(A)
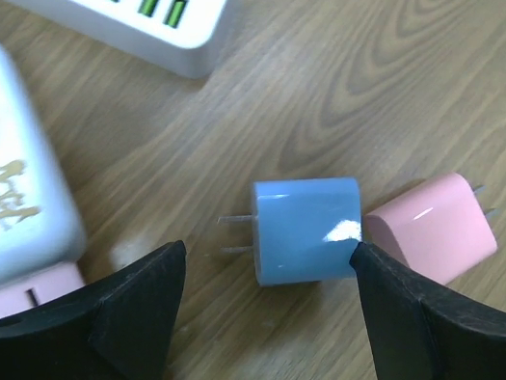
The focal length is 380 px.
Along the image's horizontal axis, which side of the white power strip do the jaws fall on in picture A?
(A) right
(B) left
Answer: A
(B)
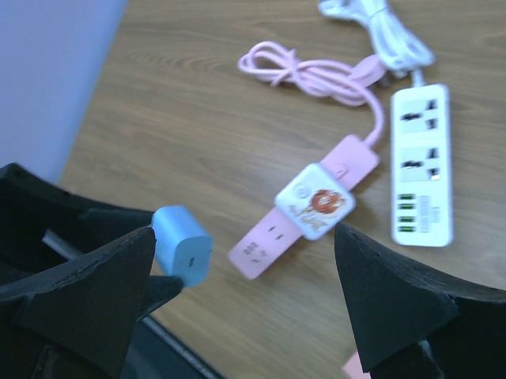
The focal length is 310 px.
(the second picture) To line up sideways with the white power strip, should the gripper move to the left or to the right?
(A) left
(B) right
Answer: B
